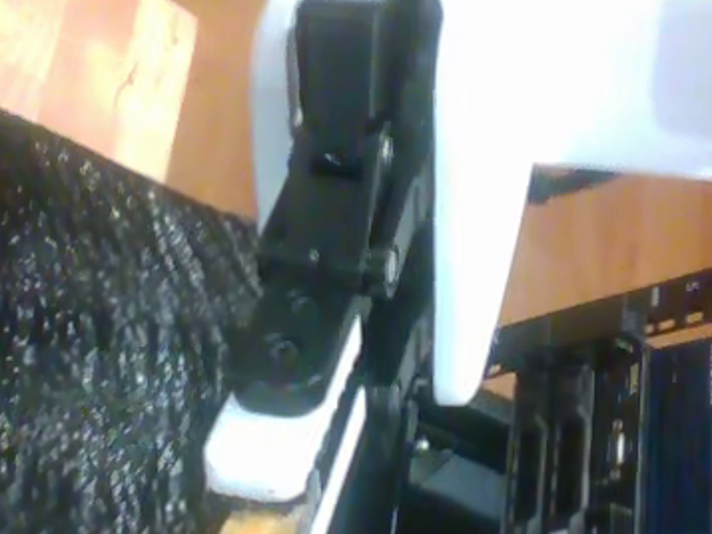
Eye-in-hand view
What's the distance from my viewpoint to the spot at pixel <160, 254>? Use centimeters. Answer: 64.2 centimeters
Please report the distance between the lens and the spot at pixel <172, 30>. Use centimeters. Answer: 80.6 centimeters
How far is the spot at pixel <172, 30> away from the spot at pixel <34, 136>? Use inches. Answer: 8.8 inches
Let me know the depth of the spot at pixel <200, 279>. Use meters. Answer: 0.655 meters
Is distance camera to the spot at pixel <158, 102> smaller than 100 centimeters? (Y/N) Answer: Y
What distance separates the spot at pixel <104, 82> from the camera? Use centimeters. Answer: 75.6 centimeters
